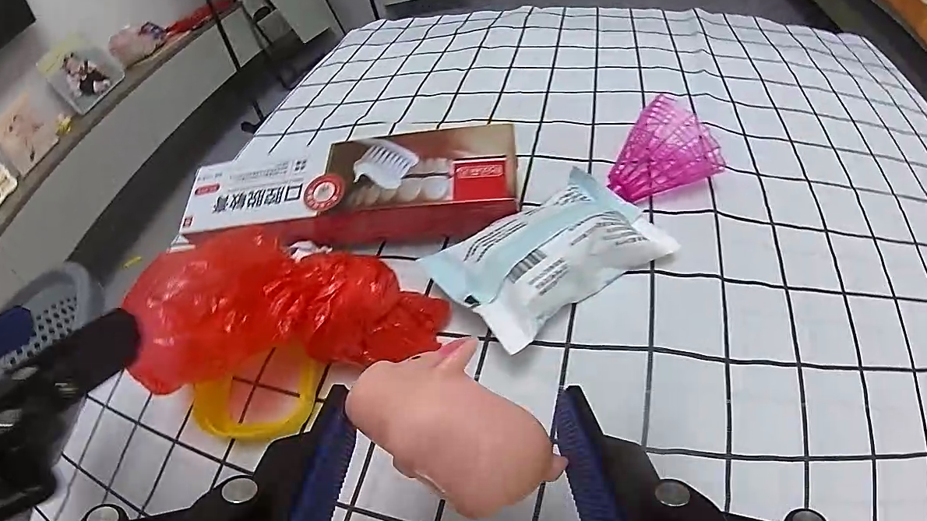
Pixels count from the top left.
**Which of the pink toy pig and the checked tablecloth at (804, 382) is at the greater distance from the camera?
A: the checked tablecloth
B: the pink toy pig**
A

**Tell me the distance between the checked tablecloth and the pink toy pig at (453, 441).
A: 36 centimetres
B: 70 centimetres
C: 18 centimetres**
C

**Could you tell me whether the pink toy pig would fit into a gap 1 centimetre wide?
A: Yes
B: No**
B

